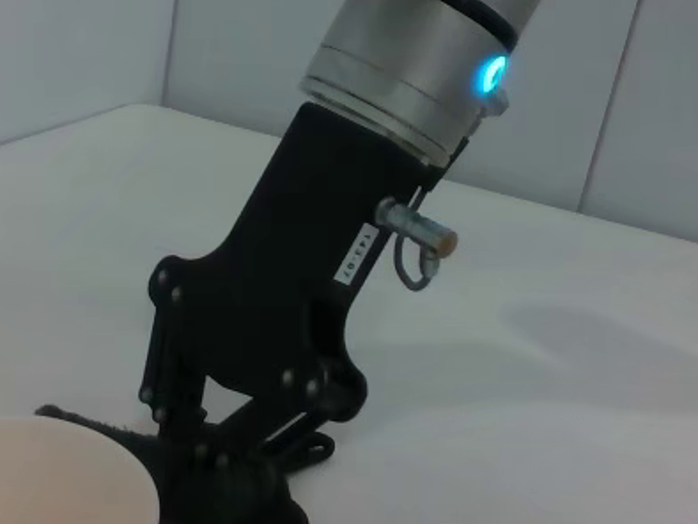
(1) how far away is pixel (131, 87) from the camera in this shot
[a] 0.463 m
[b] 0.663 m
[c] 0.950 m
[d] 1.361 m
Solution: c
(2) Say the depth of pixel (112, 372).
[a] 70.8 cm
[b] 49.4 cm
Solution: b
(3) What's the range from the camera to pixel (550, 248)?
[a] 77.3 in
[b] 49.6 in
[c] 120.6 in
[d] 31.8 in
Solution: d
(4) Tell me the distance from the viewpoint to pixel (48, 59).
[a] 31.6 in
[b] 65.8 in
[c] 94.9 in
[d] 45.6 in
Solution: a
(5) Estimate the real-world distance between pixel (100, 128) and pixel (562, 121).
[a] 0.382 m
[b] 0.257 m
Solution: a
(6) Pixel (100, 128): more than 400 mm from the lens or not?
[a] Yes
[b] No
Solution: a
